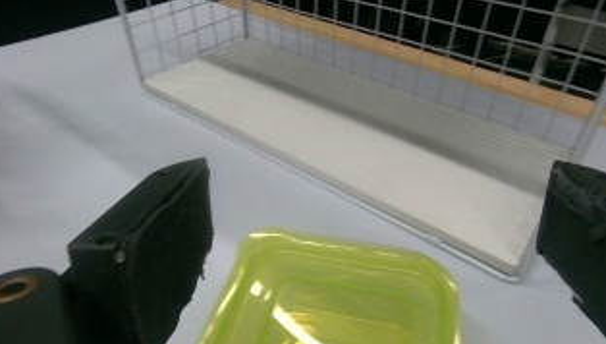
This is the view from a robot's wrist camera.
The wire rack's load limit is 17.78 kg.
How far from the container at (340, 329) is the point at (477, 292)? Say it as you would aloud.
Nine centimetres
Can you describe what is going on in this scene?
A gripper with two dark fingers is positioned over a pale surface, with a small see-through plastic container between them. Behind it stands a wire rack with a flat white base, and the background beyond is dark.
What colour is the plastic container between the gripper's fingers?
The plastic container is a translucent yellow-green.
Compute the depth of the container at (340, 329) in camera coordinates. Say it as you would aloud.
Twenty-four centimetres
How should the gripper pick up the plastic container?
Gently, by its opposite sides, without squeezing hard.
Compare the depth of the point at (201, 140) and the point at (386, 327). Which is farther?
The point at (201, 140)
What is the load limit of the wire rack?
17.78 kg
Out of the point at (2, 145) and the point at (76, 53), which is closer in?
The point at (2, 145)
